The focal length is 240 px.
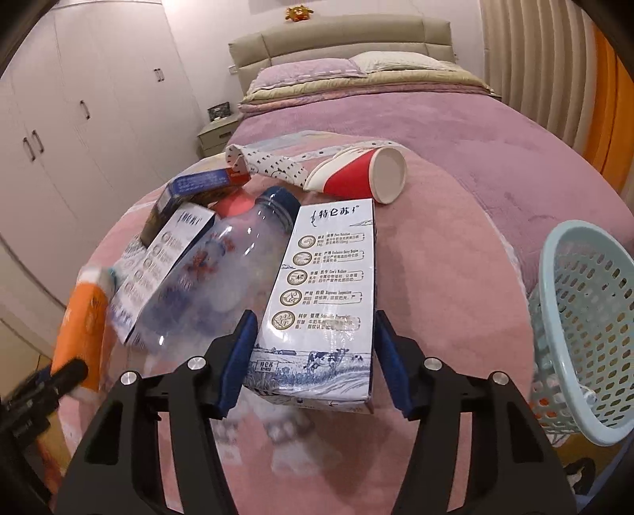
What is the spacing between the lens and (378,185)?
197mm

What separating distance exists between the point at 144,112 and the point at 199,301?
5.703ft

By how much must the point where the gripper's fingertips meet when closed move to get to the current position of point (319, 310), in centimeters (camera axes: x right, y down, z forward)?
(0.0, -1.2, -1.7)

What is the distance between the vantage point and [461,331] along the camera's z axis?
132 mm

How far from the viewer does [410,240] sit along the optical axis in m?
0.185

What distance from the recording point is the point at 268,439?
0.116 m

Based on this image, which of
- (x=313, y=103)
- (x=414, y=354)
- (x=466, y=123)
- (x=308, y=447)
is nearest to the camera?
(x=414, y=354)

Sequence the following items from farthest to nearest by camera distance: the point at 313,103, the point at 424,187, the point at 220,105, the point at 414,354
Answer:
1. the point at 220,105
2. the point at 313,103
3. the point at 424,187
4. the point at 414,354

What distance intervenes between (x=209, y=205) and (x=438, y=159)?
62.6 cm

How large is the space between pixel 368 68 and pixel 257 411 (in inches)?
66.84

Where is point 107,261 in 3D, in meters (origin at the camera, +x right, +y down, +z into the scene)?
(-0.321, 0.006, 0.271)

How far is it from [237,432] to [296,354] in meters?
0.085

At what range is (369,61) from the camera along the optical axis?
117.6cm

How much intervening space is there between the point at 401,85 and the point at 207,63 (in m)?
1.681

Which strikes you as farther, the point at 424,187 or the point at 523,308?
the point at 424,187

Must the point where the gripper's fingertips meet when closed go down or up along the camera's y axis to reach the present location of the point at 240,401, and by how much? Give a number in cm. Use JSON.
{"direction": "down", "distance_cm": 5.8}

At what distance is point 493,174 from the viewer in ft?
1.690

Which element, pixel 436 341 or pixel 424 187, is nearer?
pixel 436 341

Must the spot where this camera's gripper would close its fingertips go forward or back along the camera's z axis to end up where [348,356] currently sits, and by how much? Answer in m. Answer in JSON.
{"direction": "back", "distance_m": 0.037}

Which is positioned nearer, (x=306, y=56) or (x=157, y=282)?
(x=157, y=282)

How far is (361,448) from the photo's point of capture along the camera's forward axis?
0.341ft

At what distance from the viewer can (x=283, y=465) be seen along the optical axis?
0.104 meters

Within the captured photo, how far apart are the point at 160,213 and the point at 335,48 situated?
1984mm

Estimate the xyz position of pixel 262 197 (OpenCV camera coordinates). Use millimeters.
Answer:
(-43, -48, 189)

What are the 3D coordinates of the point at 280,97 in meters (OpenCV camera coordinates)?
(-0.216, -0.943, 1.209)

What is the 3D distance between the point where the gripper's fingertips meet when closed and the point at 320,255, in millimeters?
39

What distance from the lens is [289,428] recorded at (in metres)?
0.119
